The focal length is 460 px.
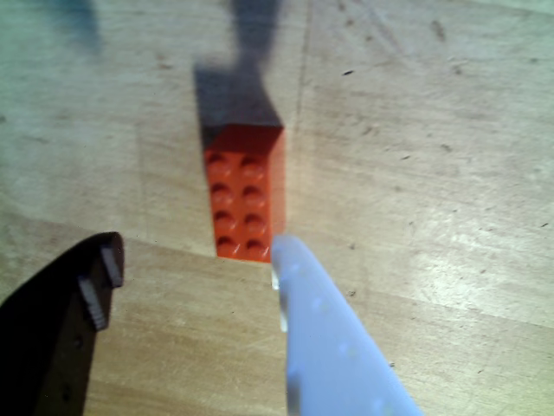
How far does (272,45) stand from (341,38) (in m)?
0.020

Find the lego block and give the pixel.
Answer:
[245, 192]

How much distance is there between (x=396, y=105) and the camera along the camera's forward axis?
0.437 feet

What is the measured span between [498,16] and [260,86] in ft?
0.221

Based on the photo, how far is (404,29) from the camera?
0.123 metres

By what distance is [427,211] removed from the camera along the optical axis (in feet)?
0.484

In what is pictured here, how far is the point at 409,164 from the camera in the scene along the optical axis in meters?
0.141

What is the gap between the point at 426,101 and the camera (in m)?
0.131

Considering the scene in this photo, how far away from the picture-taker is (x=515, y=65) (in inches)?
4.82

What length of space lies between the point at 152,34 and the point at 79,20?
0.080 feet

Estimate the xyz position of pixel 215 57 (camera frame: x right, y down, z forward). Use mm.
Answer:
(-18, -42, 137)

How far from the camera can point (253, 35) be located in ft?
0.431

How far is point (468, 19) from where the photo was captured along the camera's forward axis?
0.119 meters

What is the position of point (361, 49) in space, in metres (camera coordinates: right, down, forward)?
(0.024, -0.042, 0.128)
